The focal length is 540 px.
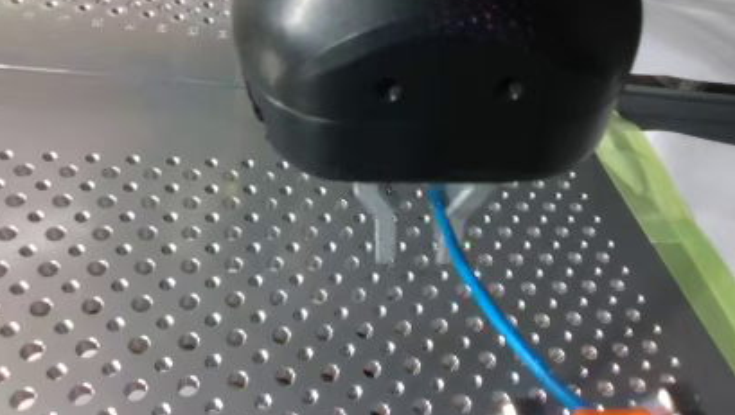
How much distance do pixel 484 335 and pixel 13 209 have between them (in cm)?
23.7

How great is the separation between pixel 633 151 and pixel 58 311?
38.2 cm

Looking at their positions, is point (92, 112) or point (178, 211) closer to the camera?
point (178, 211)

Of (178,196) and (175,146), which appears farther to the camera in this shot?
(175,146)

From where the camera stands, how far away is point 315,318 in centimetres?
26.1

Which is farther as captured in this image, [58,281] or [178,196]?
[178,196]

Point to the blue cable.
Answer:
[493, 313]

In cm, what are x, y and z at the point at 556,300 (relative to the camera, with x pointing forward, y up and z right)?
(30.2, -5.2, 10.5)

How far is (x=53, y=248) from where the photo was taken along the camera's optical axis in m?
0.255

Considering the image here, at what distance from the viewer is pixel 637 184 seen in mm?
387

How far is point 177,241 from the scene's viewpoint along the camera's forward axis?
272 millimetres

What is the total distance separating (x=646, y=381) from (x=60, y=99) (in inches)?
13.98

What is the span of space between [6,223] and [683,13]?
2.228ft

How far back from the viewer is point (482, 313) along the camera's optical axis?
285mm

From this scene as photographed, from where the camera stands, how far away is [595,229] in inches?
13.70

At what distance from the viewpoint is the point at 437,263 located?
299mm

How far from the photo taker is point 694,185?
0.401 meters

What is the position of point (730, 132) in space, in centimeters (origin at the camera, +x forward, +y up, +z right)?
(47.3, 6.6, 31.6)
